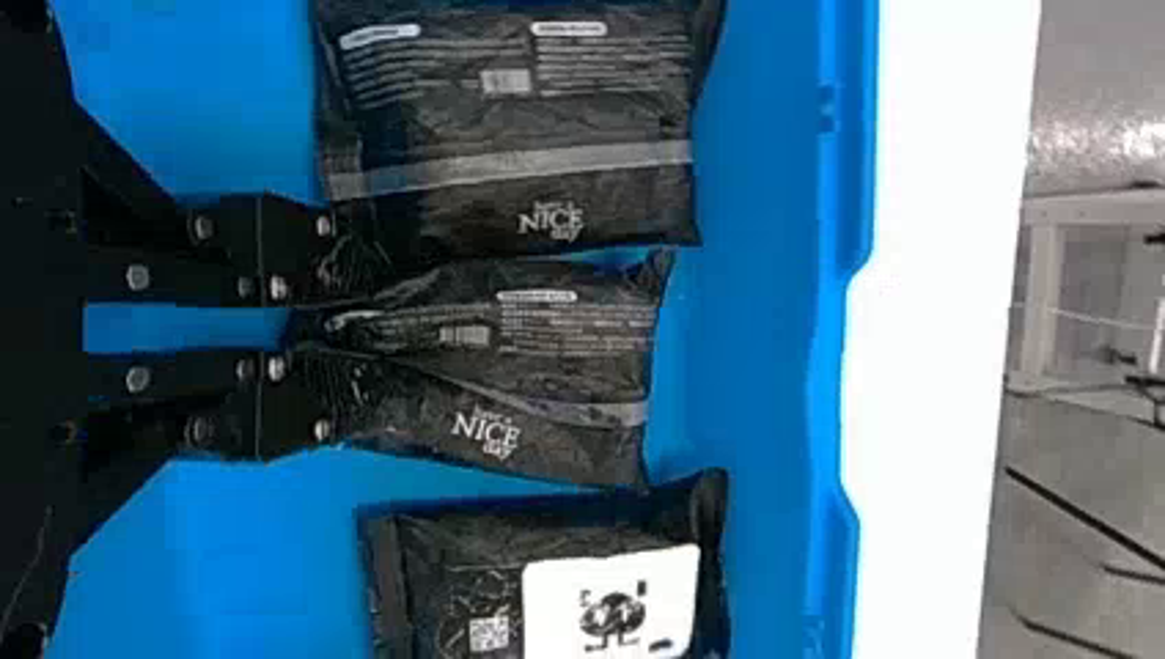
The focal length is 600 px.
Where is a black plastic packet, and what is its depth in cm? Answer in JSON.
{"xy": [564, 577], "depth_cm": 21.2}
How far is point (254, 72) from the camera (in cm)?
17.9
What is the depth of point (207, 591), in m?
0.195
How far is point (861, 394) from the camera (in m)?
0.298
